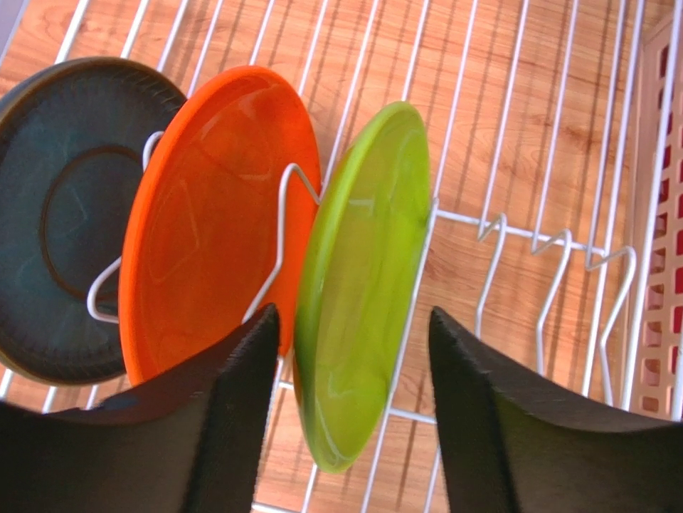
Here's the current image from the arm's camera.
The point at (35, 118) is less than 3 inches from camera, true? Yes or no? no
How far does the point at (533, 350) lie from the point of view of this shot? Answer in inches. About 10.5 inches from the camera.
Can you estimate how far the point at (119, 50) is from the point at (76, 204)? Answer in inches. That's roughly 6.8 inches.
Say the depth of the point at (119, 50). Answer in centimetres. 29.5 centimetres or so.
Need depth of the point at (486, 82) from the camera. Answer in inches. The camera is 11.7 inches from the point at (486, 82).
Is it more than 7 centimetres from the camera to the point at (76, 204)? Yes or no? yes
